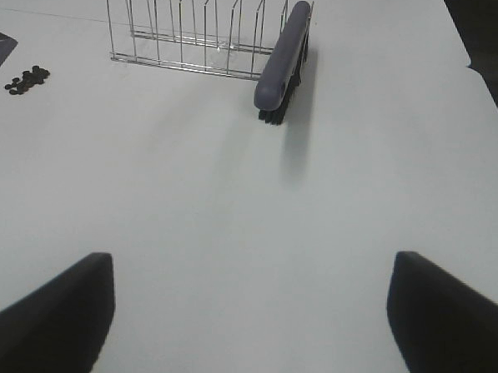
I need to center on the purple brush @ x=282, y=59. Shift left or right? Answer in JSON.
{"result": "right"}
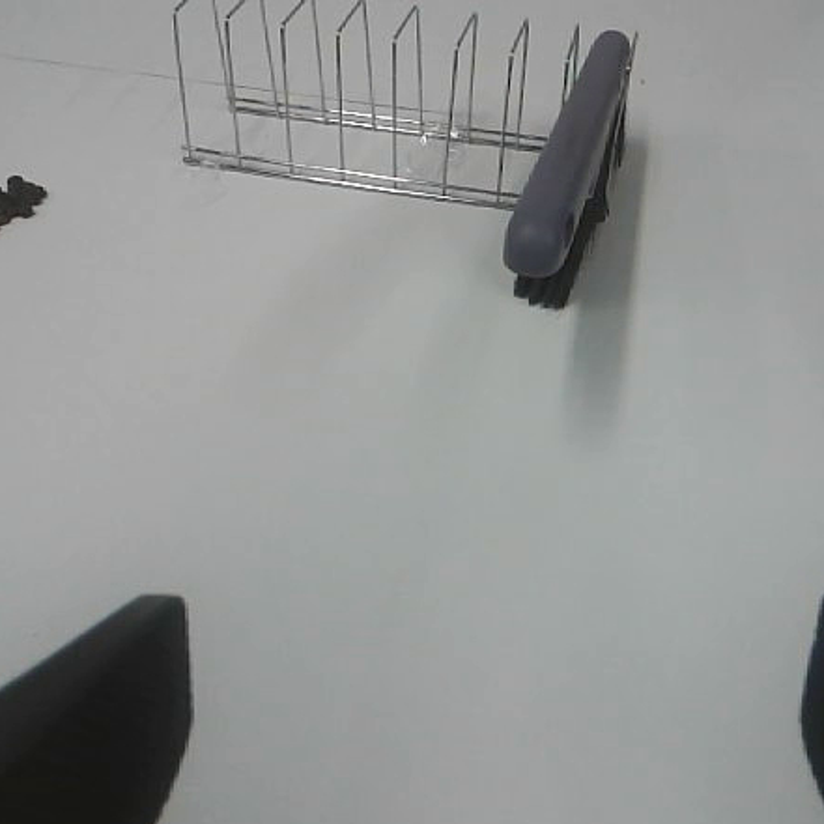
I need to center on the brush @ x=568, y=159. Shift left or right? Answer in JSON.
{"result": "right"}
